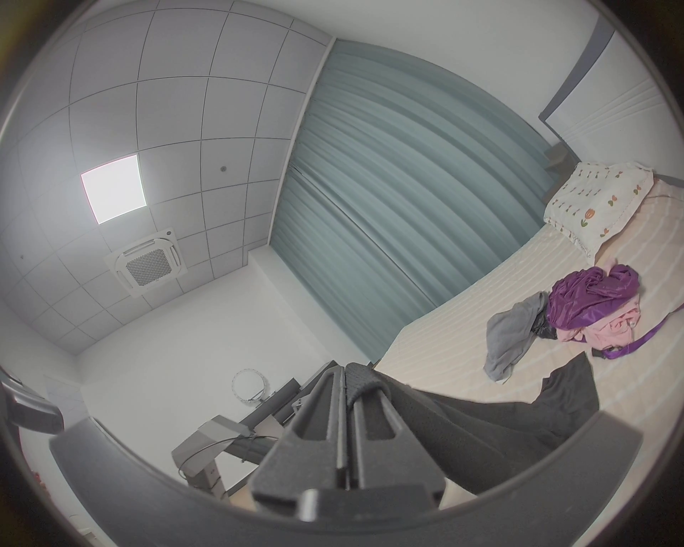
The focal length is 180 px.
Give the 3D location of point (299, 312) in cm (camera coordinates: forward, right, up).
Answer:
(292.7, -67.5, -62.3)

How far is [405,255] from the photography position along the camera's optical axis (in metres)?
1.790

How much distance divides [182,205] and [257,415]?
8.676 ft

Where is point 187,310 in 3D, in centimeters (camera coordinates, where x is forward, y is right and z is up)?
(249.2, -255.2, -60.2)

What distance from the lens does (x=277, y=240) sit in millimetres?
3195

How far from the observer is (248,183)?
6.865ft

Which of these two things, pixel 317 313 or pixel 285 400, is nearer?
pixel 285 400

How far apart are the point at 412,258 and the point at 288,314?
2.230 m

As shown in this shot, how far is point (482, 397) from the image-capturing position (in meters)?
0.402

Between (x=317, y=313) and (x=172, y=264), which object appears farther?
(x=317, y=313)

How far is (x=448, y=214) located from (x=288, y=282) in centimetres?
261.4

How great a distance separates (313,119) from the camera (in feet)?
5.724

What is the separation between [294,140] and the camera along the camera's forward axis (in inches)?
78.15

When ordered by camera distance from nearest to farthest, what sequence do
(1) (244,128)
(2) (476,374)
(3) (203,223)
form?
1. (2) (476,374)
2. (1) (244,128)
3. (3) (203,223)

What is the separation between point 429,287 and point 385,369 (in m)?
0.953

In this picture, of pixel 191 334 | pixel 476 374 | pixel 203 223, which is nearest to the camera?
pixel 476 374

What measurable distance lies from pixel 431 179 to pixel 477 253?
723 mm

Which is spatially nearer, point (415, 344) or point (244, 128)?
point (415, 344)

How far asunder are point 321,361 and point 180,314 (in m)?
2.500

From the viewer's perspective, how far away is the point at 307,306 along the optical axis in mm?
3041

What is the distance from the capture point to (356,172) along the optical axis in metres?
1.741

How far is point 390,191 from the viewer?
1.614 meters

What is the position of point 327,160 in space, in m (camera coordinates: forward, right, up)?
(1.886, -0.156, 1.281)
